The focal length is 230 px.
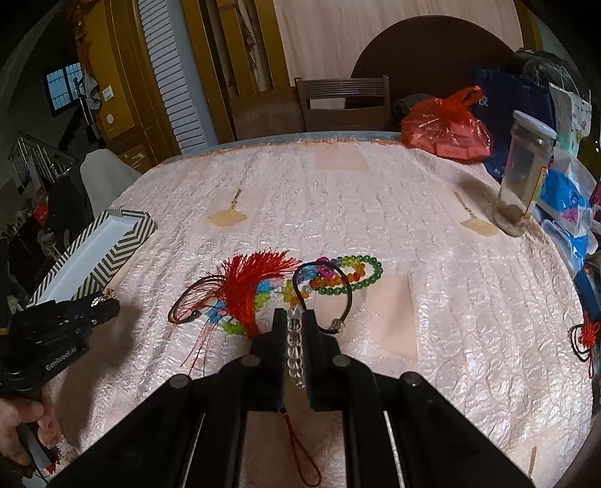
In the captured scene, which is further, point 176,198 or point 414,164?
point 176,198

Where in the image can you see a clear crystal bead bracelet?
[295,353]

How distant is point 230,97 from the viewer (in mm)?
937

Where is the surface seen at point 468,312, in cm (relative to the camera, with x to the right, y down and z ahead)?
(17.3, 5.4, 17.0)

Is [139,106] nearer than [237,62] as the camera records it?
No

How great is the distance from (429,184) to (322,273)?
262 millimetres

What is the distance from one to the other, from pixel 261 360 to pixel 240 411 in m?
0.02

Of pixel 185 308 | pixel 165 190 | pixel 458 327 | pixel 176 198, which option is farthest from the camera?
pixel 165 190

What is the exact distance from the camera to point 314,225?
11.60 inches

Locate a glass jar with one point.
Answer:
(524,176)

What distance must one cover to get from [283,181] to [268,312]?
0.26 metres

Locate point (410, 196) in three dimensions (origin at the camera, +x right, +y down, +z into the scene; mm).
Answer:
(184, -92, 309)

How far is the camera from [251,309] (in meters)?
0.20

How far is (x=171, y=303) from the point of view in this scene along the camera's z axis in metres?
0.24

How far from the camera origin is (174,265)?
285mm

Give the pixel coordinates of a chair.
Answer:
(342,101)

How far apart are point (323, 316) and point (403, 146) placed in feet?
1.52

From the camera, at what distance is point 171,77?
803mm

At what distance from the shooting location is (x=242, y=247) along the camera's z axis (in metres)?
0.29

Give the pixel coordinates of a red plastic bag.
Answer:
(447, 128)

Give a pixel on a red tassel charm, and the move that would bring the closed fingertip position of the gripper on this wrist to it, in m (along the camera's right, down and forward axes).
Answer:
(239,286), offset (-0.052, -0.007, 0.096)

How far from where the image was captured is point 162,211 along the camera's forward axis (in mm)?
409

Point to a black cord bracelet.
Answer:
(323,297)
